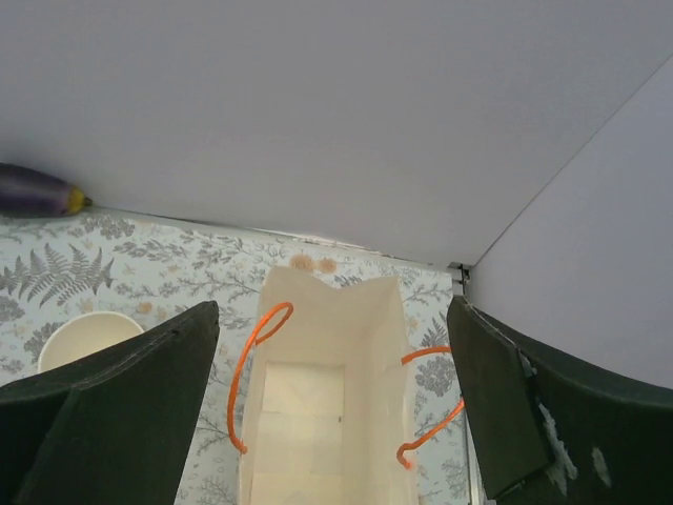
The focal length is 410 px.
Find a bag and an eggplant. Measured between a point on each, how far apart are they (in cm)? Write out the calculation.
Bag: pixel (328, 415), depth ≈ 54.5 cm
Eggplant: pixel (32, 194), depth ≈ 56.8 cm
Offset across the image ≈ 50.8 cm
Depth offset = 56.8 - 54.5 = 2.3 cm
Straight-line distance = √(offset across the image² + depth offset²) = √(50.8² + 2.3²) = 50.9 cm
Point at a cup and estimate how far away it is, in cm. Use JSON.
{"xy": [92, 331], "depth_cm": 39.3}
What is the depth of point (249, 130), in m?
0.516
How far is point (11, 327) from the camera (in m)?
0.526
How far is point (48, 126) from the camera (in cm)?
53.2
